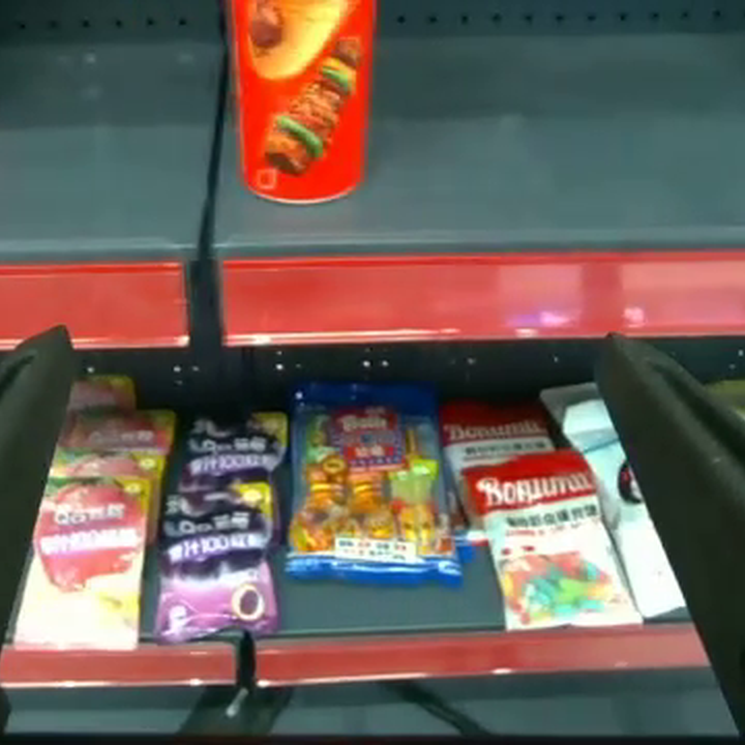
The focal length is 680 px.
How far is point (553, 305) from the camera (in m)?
0.317
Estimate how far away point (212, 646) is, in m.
0.592
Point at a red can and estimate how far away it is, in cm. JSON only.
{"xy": [303, 92], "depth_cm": 30.5}
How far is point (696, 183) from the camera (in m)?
0.355
